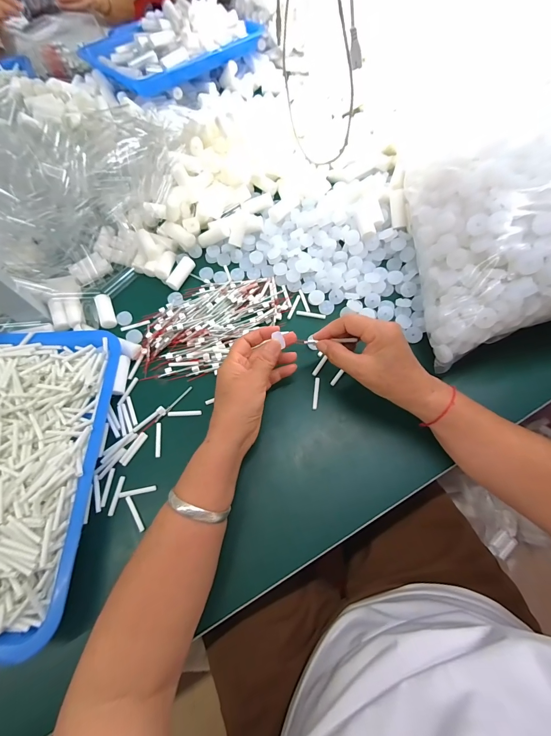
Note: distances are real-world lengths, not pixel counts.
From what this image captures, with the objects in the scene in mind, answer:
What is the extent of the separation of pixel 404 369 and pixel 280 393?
0.473ft

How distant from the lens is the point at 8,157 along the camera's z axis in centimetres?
42.6

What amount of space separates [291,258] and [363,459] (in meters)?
0.29

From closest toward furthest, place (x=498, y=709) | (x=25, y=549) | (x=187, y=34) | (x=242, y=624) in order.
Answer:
(x=498, y=709)
(x=25, y=549)
(x=242, y=624)
(x=187, y=34)

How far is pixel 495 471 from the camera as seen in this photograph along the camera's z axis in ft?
0.97

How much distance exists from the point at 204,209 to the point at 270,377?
0.31 meters

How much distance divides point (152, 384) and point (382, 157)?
494mm

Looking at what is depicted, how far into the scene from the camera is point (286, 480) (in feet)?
1.11

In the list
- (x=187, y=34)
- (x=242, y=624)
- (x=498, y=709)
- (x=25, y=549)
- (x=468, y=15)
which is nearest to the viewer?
(x=498, y=709)

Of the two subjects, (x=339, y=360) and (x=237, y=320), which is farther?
(x=237, y=320)

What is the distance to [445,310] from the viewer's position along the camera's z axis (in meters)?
0.34

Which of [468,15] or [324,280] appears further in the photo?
[468,15]

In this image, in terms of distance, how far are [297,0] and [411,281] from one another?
2.281 feet

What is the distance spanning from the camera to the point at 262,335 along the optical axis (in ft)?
1.13

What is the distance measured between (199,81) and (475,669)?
952 mm

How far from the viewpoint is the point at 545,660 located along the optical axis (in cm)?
20.8

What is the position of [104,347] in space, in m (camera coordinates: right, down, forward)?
(-0.216, -0.025, 0.384)

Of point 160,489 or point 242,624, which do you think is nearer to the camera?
point 160,489

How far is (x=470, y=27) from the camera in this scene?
30.80 inches

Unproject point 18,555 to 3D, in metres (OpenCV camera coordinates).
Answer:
(-0.235, 0.171, 0.278)

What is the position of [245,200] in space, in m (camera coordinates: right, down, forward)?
(-0.048, -0.268, 0.488)

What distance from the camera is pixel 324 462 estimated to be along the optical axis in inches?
13.59

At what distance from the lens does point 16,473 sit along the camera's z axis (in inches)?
12.41
